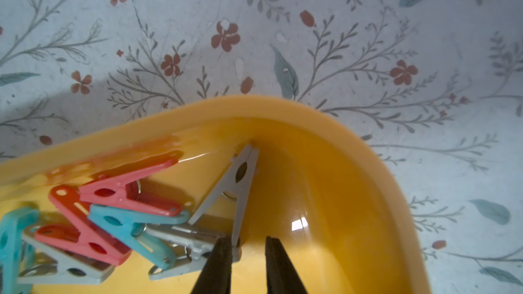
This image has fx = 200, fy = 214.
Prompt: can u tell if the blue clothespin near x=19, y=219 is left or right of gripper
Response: Left.

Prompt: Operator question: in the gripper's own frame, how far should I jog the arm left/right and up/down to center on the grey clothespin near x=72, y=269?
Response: Left by 4.1 in, down by 1.1 in.

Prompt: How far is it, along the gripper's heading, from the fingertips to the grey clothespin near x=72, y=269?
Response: 0.3 in.

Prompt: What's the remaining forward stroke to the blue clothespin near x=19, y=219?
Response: 0.8 in.

